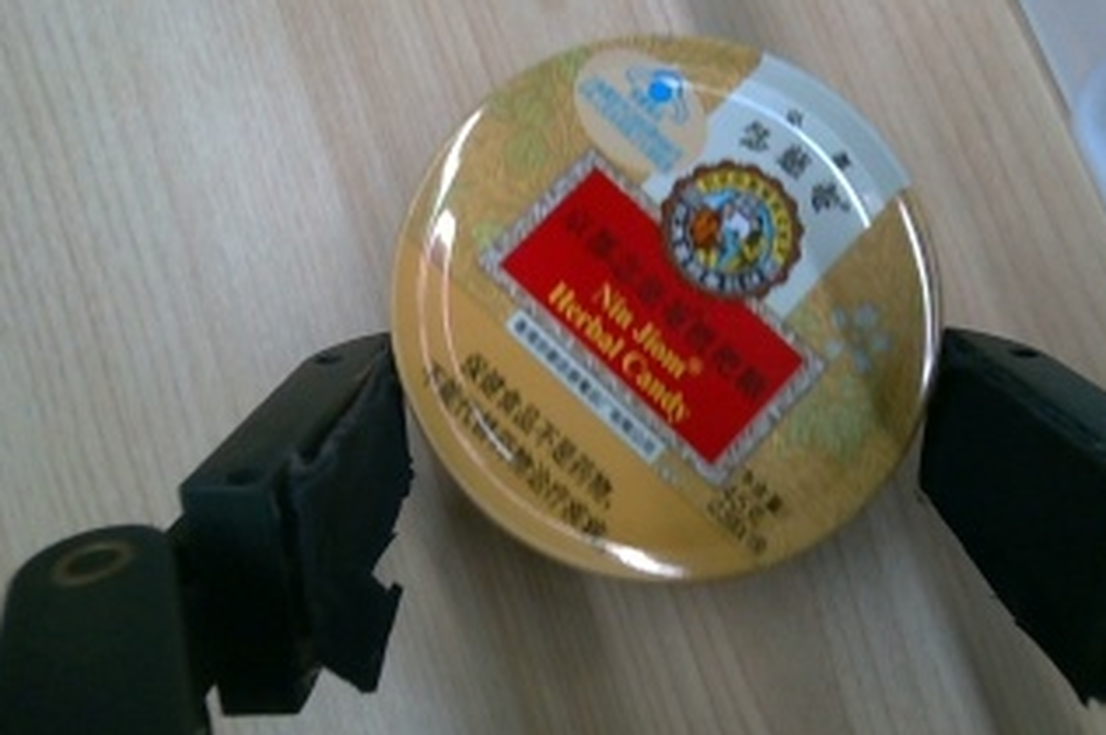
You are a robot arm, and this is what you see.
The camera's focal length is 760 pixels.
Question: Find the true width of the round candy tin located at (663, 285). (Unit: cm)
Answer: 7 centimetres

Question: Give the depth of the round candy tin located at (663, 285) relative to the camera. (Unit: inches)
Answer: 4 inches

